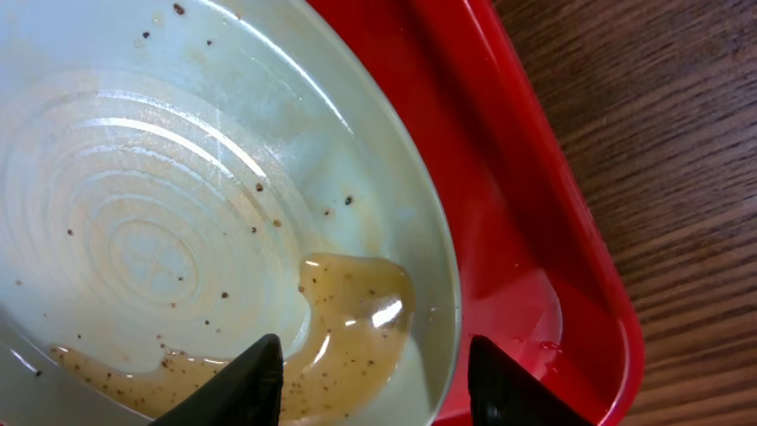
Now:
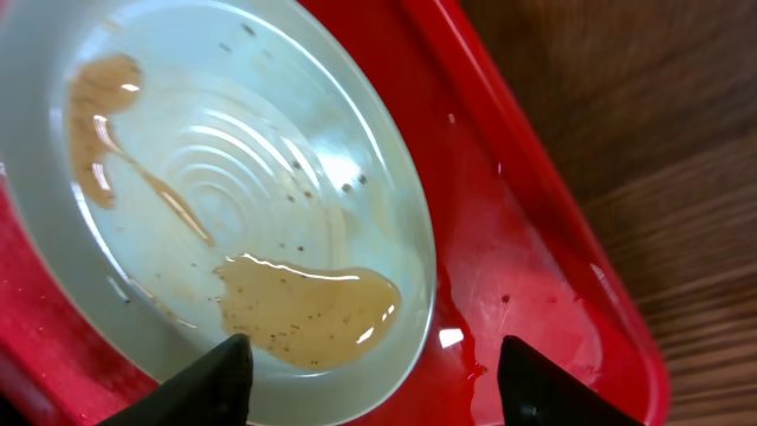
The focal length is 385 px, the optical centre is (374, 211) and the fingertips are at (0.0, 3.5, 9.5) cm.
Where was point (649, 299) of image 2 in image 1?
[619, 259]
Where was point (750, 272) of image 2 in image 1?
[724, 221]
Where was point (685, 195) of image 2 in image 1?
[665, 130]
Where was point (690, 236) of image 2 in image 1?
[666, 180]
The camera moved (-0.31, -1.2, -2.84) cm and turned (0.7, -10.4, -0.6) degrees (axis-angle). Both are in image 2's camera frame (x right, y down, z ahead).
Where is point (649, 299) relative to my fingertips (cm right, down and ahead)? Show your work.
Same point in image 1: (619, 259)
Lens distortion: small
Corrected for the turn = (619, 259) rotated by (-0.7, 10.4, 0.6) degrees = (731, 275)
Parallax in x = 731 - 649 = 82 px
Pixels from centre = 731 - 374 = 357 px
Depth = (focal length * move right - pixels from centre * move ahead) / parallax = (385 * (-0.31) - 357 * (-2.84)) / 82 = (-119.35 - (-1013.88)) / 82 = 894.53 / 82 = 10.9 cm
Right of the camera = (x - centre x) * depth / focal length = (649 - 374) * 10.9 / 385 = 7.8 cm
Down from the camera = (y - centre y) * depth / focal length = (299 - 211) * 10.9 / 385 = 2.5 cm
From the fingertips = (right, down, depth) - fingertips = (7.8, 2.5, 10.9) - (0.0, 3.5, 9.5) = (7.8, -1.0, 1.4) cm
If I closed now, would that point be between the fingertips? no
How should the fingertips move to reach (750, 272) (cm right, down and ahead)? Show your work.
Same point in image 1: (724, 221)
Lens distortion: small
Corrected for the turn = (724, 221) rotated by (-0.7, 10.4, 0.6) degrees = (879, 233)
Parallax in x = 879 - 750 = 129 px
Pixels from centre = 879 - 374 = 505 px
Depth = (focal length * move right - pixels from centre * move ahead) / parallax = (385 * (-0.31) - 505 * (-2.84)) / 129 = (-119.35 - (-1434.2)) / 129 = 1314.85 / 129 = 10.2 cm
Right of the camera = (x - centre x) * depth / focal length = (750 - 374) * 10.2 / 385 = 10.0 cm
Down from the camera = (y - centre y) * depth / focal length = (272 - 211) * 10.2 / 385 = 1.6 cm
From the fingertips = (right, down, depth) - fingertips = (10.0, 1.6, 10.2) - (0.0, 3.5, 9.5) = (10.0, -1.9, 0.7) cm
If I closed now, would that point be between the fingertips? no
